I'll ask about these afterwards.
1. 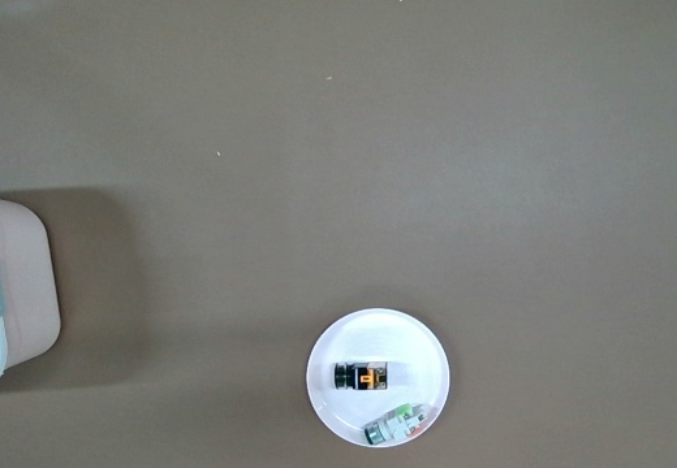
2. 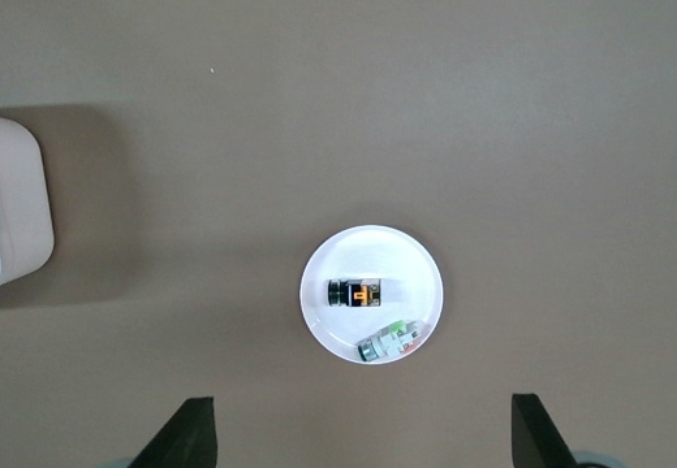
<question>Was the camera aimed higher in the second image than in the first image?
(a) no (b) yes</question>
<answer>a</answer>
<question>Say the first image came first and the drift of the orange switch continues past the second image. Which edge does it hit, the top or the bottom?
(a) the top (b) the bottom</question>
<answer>a</answer>
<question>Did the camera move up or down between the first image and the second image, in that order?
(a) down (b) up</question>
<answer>a</answer>
